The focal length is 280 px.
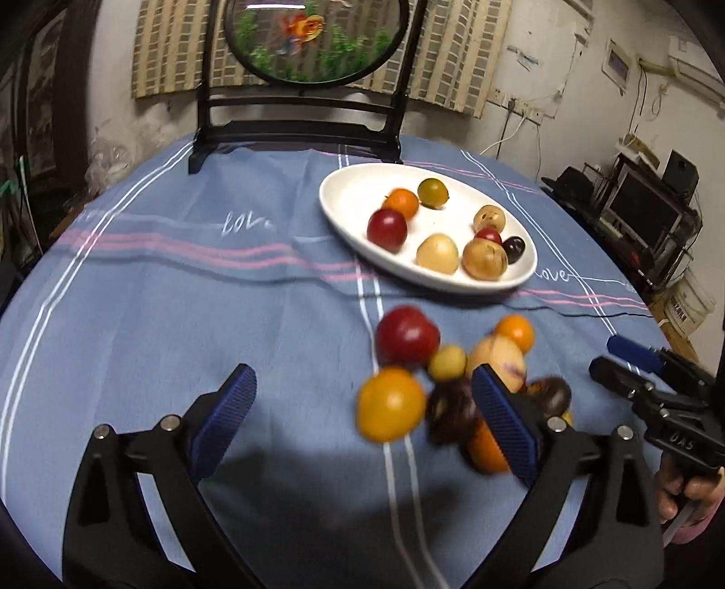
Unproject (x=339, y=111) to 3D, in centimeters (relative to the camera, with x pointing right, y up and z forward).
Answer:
(-9.1, 69.5, 94.2)

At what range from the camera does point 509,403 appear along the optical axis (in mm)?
80

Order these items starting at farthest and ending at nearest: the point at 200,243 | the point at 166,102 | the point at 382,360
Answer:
1. the point at 166,102
2. the point at 200,243
3. the point at 382,360

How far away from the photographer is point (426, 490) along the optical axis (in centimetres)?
12.1

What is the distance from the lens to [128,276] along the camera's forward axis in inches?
6.98

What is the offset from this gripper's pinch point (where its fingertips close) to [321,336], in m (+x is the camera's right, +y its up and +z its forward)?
(-0.027, 0.001, 0.056)

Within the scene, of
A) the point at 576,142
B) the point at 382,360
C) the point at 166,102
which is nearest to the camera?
the point at 382,360

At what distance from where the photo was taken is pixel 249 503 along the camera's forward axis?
0.10 metres

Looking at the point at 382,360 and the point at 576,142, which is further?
the point at 576,142

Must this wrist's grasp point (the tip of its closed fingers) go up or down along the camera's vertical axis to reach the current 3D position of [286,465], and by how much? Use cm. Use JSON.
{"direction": "down", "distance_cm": 5.9}

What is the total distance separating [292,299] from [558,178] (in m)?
1.41

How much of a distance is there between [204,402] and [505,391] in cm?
10.6

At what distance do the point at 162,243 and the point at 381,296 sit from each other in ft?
0.70

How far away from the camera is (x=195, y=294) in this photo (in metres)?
0.18

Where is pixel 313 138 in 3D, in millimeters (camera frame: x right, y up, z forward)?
(-86, 259, 434)

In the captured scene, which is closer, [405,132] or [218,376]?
[218,376]

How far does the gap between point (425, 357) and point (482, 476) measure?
8.7 cm

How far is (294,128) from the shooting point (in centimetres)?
41.8

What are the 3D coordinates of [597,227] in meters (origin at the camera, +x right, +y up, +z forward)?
(0.989, 0.252, 0.842)

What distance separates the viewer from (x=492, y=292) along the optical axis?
0.721 ft

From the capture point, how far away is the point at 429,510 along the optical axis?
113 mm

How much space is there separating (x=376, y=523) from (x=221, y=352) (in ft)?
0.45

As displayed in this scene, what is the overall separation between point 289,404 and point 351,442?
0.138 feet

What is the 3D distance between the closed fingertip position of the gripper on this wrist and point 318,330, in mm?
66

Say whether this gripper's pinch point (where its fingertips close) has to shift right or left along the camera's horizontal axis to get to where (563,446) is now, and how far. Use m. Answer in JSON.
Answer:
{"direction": "right", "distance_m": 0.056}

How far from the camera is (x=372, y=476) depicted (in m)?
0.12

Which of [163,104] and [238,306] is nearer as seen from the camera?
[238,306]
